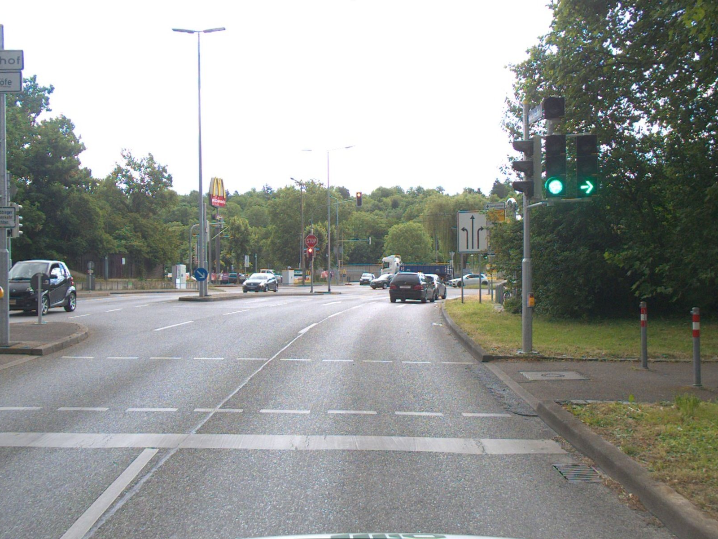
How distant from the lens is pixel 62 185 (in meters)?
46.2

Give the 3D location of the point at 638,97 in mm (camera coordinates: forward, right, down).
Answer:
(20048, 7706, -4509)

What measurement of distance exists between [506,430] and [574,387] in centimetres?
252

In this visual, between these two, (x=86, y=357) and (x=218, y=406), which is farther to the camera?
(x=86, y=357)

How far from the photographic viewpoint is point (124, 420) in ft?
23.2

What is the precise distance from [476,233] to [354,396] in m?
21.3

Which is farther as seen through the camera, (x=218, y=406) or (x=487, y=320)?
(x=487, y=320)

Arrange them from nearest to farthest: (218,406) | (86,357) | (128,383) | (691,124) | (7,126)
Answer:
(218,406)
(128,383)
(86,357)
(691,124)
(7,126)

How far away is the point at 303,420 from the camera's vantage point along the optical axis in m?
7.23

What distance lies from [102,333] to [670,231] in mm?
14878

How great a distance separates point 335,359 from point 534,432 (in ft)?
17.6

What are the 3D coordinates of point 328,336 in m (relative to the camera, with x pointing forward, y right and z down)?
(15.60, -0.66, 1.38)

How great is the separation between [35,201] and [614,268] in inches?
1433

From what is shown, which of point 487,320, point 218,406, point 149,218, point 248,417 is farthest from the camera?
point 149,218

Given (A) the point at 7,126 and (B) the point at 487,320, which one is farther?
(A) the point at 7,126

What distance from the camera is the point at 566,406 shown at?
7.35m

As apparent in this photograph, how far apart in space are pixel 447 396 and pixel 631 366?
3.77m

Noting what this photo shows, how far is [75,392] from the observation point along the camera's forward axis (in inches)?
339

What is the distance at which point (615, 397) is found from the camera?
27.6 feet

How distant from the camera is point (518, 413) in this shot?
25.5 ft

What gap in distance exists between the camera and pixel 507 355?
39.0 ft

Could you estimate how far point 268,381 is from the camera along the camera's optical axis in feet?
31.5

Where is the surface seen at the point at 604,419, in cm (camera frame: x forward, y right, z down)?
(666, 224, 131)
